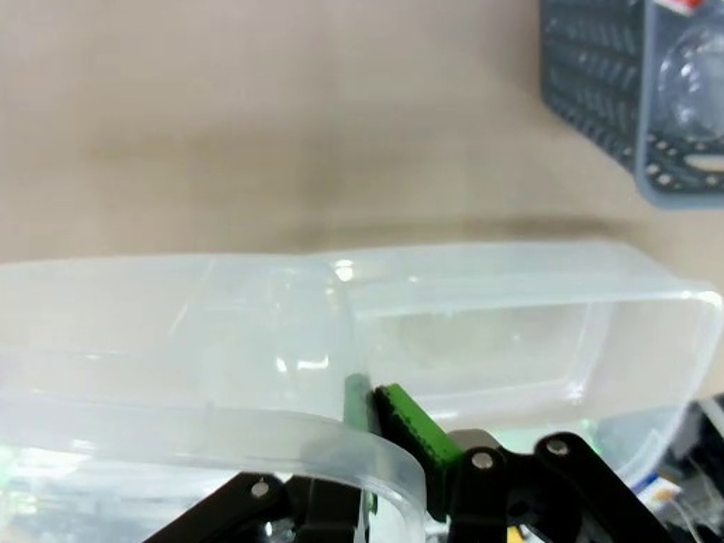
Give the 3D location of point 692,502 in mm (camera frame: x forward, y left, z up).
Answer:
(1657, -1375, -952)

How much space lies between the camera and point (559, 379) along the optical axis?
0.419 m

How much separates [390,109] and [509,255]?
118 mm

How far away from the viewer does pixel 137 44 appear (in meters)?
0.253

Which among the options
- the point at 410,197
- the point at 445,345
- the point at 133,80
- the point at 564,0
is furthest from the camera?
the point at 445,345

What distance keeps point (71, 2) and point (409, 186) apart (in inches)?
9.37

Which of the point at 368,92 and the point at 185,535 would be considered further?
the point at 368,92

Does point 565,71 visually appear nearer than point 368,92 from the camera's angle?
Yes

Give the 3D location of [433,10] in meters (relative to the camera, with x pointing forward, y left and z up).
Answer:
(0.264, -0.040, 0.149)

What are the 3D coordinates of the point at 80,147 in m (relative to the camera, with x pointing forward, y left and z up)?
(0.278, 0.173, 0.078)

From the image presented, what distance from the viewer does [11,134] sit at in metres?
0.265

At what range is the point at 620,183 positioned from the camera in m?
0.331

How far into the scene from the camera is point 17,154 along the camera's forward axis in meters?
0.272

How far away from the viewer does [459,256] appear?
318mm

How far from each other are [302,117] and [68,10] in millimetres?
158

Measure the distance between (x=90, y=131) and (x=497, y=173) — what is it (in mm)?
257

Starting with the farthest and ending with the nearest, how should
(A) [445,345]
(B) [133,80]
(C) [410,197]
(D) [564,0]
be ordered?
(A) [445,345], (C) [410,197], (B) [133,80], (D) [564,0]

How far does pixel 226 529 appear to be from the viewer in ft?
0.296

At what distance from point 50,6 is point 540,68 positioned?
0.298 m

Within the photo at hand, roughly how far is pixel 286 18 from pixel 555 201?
0.693ft

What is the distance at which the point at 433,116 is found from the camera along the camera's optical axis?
296 millimetres

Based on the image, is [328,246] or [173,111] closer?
[173,111]

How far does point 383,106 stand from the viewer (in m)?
0.290
